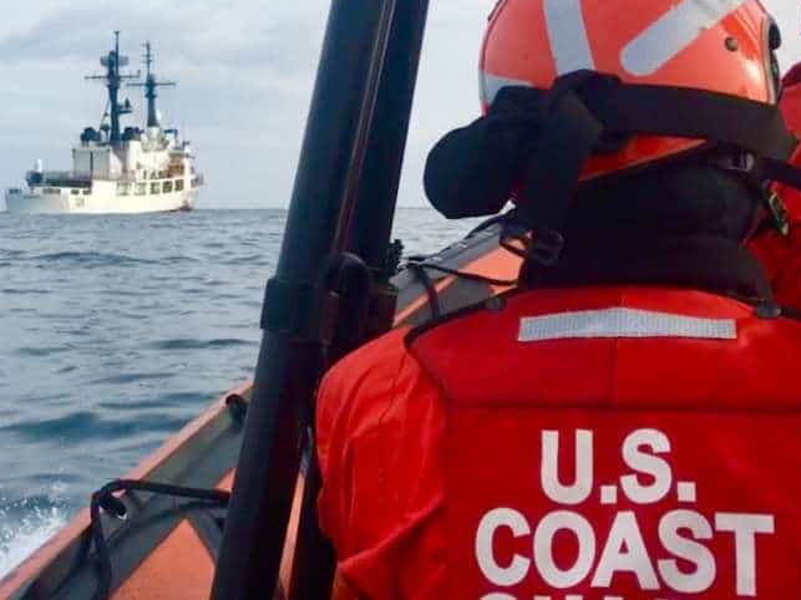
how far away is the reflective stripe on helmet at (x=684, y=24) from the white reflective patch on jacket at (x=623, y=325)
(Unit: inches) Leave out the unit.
10.6
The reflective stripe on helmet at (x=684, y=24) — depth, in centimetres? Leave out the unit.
158.9
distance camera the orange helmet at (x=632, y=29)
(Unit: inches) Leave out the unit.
62.6
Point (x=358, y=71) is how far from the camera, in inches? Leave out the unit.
66.1
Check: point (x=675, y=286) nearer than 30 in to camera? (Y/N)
N.
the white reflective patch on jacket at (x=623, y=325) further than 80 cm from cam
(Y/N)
Y.
